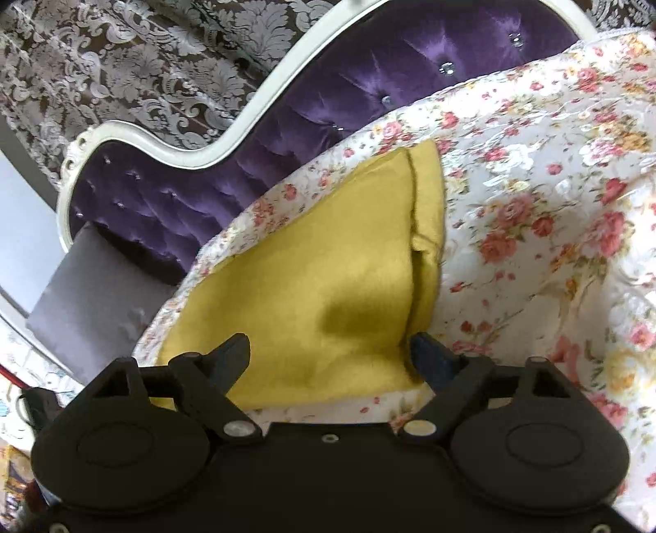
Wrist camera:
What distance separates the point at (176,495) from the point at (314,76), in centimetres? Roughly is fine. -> ~44 centimetres.
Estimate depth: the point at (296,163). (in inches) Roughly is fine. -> ~18 inches.
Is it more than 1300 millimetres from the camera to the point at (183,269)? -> No.
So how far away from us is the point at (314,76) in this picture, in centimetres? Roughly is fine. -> ~36 centimetres.
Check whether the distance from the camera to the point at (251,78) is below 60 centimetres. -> Yes.
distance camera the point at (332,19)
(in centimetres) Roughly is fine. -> ~30 centimetres.
